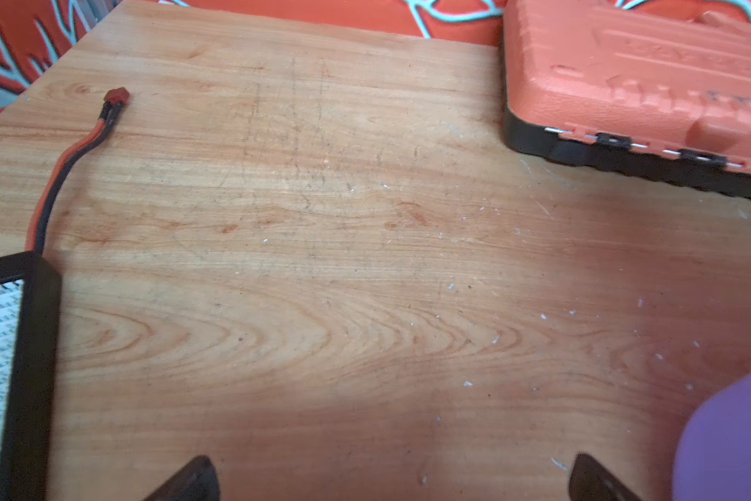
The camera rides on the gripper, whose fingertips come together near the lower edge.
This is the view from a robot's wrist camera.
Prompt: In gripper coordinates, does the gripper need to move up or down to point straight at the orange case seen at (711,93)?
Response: up

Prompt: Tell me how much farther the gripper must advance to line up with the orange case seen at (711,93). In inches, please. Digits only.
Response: 8.2

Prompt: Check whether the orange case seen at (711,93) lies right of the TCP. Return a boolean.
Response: True

